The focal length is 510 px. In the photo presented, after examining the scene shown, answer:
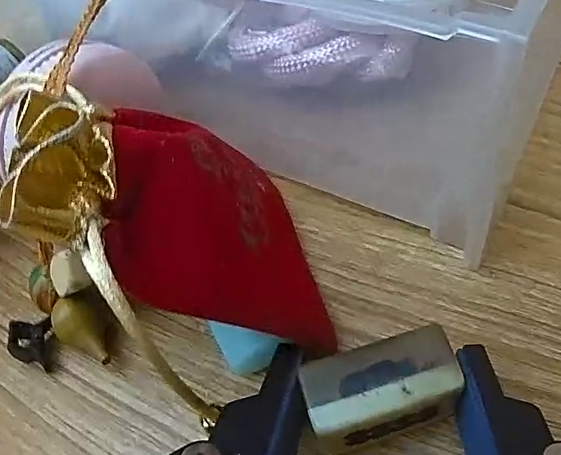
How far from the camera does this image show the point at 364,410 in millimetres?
100

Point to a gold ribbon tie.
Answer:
[57, 159]

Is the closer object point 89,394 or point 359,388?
point 359,388

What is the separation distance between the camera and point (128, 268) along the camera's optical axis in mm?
97

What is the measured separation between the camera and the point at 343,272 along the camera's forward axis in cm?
14.9

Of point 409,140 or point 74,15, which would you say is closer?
point 409,140

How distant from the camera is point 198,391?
0.133m

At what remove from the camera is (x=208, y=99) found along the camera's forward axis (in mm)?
164

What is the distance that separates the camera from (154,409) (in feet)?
0.433

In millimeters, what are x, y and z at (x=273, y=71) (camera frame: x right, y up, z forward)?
(-3, 42, 133)

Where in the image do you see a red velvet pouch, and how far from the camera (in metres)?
[213,232], 0.111 metres

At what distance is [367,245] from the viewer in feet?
0.503

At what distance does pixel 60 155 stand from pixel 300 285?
7.0 cm

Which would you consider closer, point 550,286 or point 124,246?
point 124,246

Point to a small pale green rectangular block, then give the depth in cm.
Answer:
(381, 389), 10.2 cm

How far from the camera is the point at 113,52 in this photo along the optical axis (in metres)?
0.148

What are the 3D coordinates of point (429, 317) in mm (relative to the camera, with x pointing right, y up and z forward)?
(41, -25, 134)

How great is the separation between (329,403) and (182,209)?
52mm

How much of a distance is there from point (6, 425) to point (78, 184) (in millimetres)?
94

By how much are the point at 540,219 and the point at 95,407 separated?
149 millimetres
